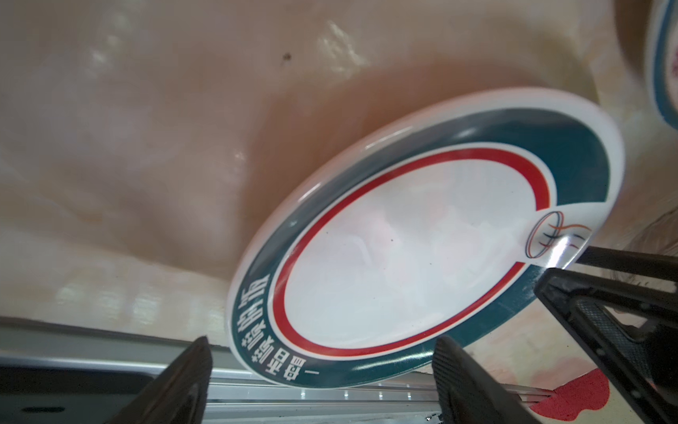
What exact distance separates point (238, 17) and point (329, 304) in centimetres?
11.9

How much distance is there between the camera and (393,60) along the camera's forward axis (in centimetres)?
7.6

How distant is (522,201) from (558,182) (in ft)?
0.048

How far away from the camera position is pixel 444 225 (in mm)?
124

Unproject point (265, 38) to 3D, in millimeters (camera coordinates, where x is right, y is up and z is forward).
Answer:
(-19, 41, 63)

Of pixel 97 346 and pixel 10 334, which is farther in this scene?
pixel 97 346

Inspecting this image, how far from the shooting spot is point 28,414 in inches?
4.74

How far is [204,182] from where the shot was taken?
83 millimetres

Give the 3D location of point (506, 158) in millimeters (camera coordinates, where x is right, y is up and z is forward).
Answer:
(62, 19, 103)

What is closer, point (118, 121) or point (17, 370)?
point (118, 121)

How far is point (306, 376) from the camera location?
0.157 m

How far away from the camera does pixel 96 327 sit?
109 mm

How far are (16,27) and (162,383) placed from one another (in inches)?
3.29

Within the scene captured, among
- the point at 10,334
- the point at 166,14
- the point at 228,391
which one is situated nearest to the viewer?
the point at 166,14

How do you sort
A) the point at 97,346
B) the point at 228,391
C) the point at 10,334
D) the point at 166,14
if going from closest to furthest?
the point at 166,14, the point at 10,334, the point at 97,346, the point at 228,391

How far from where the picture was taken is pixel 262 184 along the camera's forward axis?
89 mm

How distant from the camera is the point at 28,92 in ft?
0.183

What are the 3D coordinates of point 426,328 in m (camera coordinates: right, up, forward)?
(0.057, -0.072, 0.184)

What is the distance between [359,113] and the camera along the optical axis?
0.273ft

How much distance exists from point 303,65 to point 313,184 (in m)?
0.030

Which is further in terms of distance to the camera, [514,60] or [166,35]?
[514,60]

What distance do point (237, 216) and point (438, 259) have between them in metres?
0.101

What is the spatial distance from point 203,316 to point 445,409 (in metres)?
0.106
